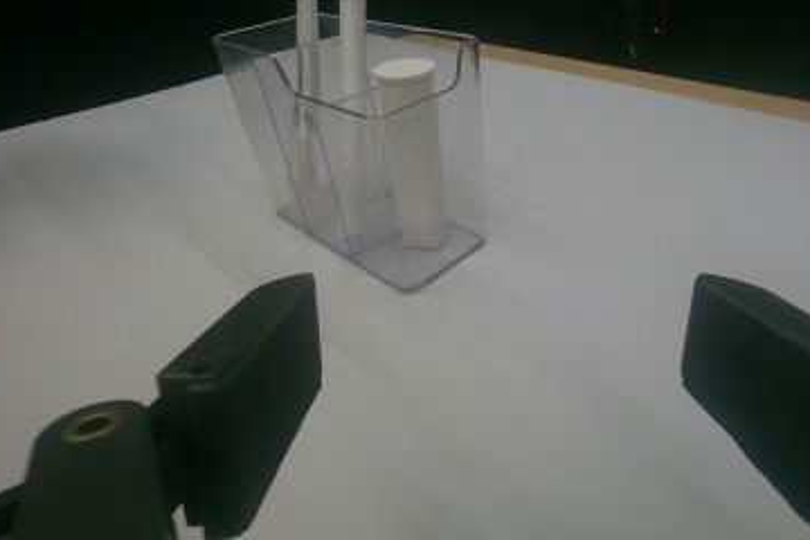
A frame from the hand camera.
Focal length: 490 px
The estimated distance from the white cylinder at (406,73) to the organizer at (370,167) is 4 cm.
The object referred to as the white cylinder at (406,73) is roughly 8 cm long.
